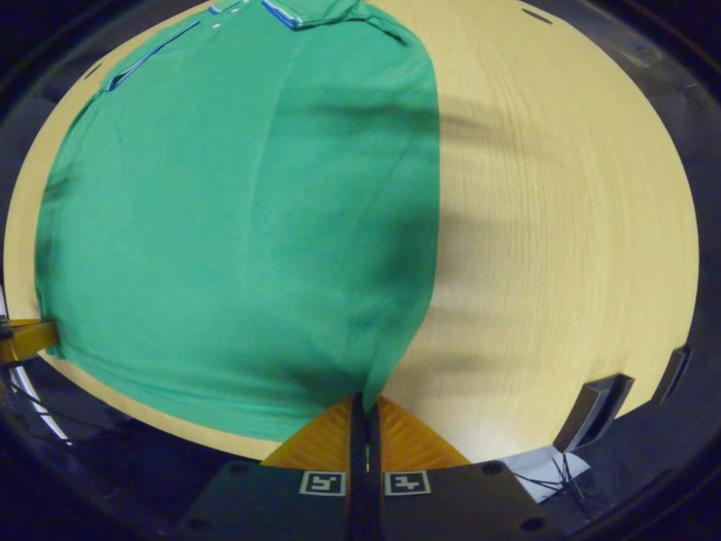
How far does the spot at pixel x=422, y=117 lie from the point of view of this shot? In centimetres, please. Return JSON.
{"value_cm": 12.5}
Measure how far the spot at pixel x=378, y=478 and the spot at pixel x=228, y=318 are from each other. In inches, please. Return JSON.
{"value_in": 4.5}
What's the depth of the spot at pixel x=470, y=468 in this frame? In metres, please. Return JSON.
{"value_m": 0.059}
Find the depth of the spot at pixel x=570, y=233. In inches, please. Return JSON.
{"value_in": 5.0}
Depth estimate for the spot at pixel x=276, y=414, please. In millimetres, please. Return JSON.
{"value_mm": 134}
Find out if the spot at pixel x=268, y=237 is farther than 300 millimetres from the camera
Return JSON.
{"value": false}
